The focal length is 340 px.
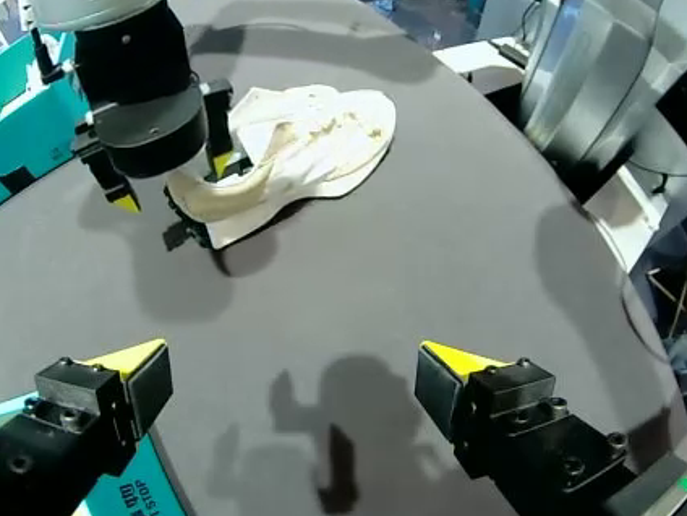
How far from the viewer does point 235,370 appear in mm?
313

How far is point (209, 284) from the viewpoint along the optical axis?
347 mm

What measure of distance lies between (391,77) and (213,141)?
352 millimetres

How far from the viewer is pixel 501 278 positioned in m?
0.366

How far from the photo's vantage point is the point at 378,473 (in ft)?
0.921

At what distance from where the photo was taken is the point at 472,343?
336 mm

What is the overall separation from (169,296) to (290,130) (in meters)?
0.218

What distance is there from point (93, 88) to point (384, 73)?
1.519 ft

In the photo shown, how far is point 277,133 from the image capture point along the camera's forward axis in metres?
0.296

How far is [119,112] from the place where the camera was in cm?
15.3

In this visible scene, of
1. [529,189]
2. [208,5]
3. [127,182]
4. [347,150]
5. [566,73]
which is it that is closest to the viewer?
[127,182]

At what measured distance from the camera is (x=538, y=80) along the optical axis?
661 mm

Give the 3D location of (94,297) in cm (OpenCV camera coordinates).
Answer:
(-29.1, 5.5, 32.7)

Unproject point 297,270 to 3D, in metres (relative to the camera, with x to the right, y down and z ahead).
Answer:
(-0.048, 0.013, 0.359)

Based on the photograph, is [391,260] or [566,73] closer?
[391,260]

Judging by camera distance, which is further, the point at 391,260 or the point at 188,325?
the point at 391,260

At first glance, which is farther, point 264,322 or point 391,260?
point 391,260

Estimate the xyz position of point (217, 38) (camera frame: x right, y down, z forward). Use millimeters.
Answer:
(-239, -427, 538)

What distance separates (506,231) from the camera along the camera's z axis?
391mm

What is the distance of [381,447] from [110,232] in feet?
1.305

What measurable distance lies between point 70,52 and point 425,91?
62.1 cm

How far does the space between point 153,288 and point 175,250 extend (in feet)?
0.168

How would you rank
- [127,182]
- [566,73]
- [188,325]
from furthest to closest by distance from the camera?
1. [566,73]
2. [188,325]
3. [127,182]
